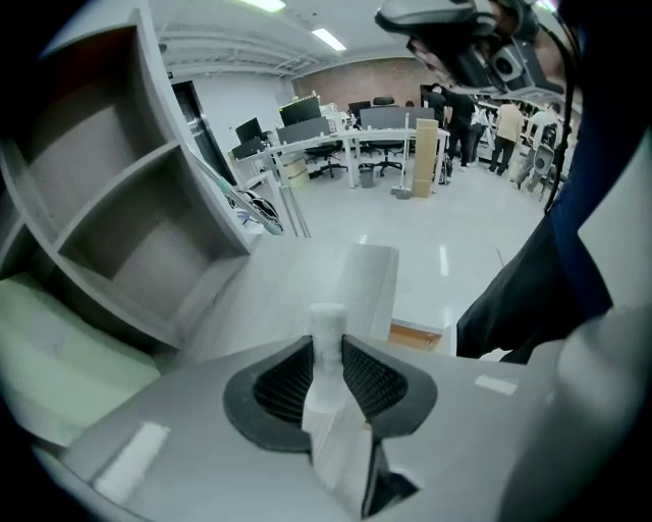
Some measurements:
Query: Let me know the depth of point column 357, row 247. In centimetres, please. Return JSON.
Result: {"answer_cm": 29.4}
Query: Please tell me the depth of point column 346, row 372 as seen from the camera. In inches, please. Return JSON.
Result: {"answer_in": 3.9}
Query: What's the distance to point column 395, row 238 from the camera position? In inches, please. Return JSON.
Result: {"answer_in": 54.1}
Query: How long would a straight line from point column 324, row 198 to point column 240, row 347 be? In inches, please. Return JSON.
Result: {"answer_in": 89.8}
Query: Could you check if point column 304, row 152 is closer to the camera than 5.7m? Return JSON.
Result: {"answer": true}
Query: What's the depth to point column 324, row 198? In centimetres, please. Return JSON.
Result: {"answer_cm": 222.2}
